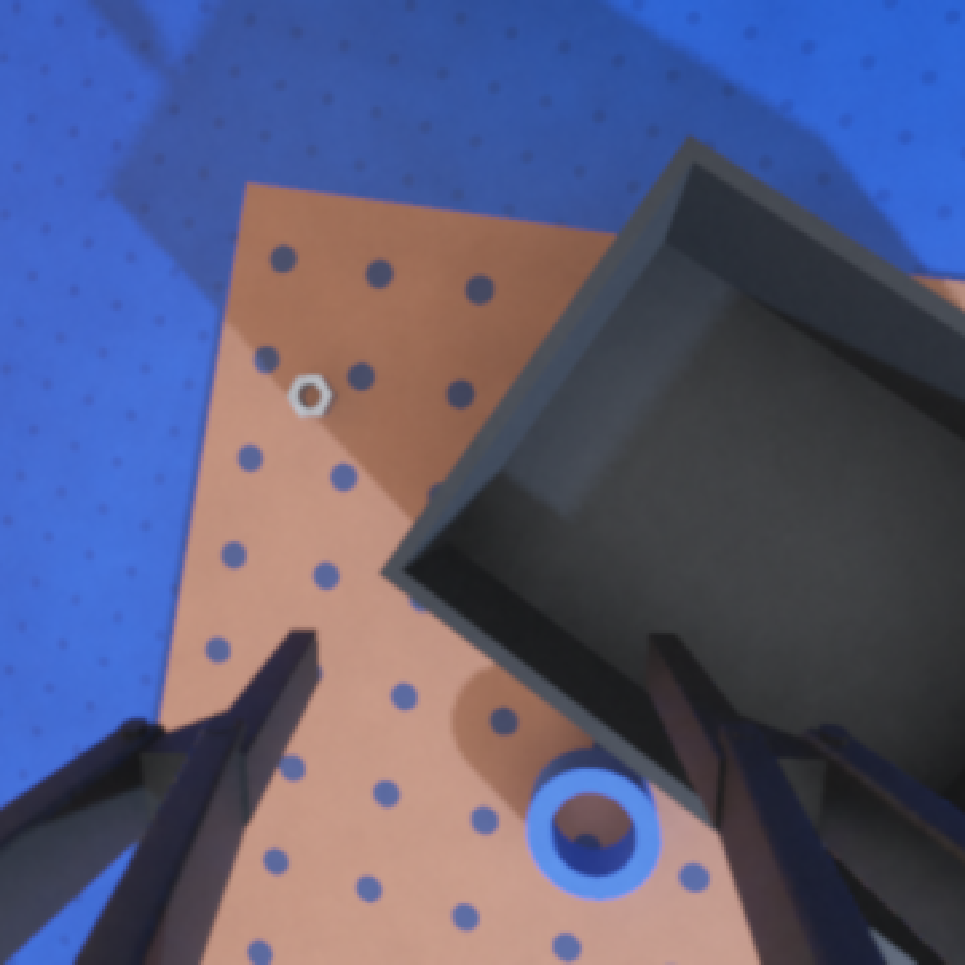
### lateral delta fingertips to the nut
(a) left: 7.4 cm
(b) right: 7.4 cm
a

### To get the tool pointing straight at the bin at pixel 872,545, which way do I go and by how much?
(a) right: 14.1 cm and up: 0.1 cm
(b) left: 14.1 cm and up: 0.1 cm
a

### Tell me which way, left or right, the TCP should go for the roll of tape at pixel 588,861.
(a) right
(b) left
a

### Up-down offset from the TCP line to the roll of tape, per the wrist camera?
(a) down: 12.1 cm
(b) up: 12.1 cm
a

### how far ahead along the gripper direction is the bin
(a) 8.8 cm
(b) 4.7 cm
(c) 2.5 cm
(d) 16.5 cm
a

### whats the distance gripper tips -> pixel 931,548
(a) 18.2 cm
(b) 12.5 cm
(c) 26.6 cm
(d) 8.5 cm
a

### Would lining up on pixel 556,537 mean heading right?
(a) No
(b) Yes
b

